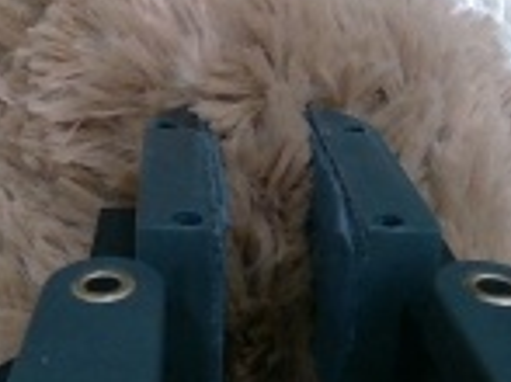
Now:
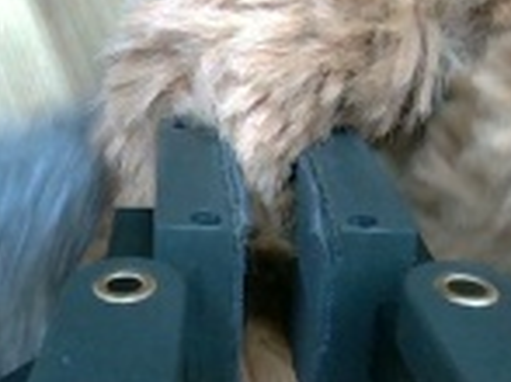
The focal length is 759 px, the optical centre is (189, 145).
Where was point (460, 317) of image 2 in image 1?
on the gripper
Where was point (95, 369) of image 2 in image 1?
on the gripper
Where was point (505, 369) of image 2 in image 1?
on the gripper
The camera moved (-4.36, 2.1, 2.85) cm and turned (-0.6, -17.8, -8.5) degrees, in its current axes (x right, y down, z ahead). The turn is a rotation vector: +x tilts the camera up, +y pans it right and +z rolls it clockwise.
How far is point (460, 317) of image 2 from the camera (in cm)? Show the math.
Match in image 1: it moves with the camera, so can't triangulate
Depth by eye ≈ 6.8 cm
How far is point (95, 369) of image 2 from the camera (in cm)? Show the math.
Match in image 1: it moves with the camera, so can't triangulate
Depth by eye ≈ 6.0 cm
